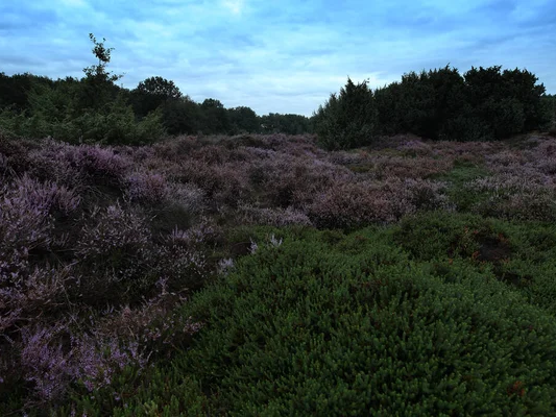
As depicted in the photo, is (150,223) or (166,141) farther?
(166,141)

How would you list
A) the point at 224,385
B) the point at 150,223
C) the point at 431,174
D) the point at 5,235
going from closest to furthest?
the point at 224,385 → the point at 5,235 → the point at 150,223 → the point at 431,174

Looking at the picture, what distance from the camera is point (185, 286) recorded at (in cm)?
416

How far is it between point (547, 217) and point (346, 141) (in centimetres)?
1691

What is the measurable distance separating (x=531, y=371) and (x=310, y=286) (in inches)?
70.4

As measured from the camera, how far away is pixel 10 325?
291 cm

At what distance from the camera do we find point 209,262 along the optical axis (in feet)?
15.3

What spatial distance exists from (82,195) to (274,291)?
146 inches

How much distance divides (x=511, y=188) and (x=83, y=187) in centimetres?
992

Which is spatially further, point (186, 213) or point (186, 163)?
point (186, 163)

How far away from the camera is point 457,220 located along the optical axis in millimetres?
5902

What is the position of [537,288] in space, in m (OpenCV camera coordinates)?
(3.31, 1.02, 4.22)

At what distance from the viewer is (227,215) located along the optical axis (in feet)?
23.2

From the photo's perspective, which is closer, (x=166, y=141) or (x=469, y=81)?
(x=166, y=141)

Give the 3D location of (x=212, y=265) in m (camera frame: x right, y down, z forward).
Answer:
(-0.92, 0.80, 4.59)

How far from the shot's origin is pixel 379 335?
8.55ft

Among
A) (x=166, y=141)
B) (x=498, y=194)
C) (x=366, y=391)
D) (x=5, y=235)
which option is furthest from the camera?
(x=166, y=141)

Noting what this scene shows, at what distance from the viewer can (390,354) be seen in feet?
7.99

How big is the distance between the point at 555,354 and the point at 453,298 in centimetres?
81

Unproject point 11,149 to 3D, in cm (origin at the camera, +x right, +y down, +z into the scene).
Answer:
(-423, -94, 519)

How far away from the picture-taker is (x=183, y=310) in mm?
3421

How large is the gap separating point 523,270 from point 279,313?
12.4 ft

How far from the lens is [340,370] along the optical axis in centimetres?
232
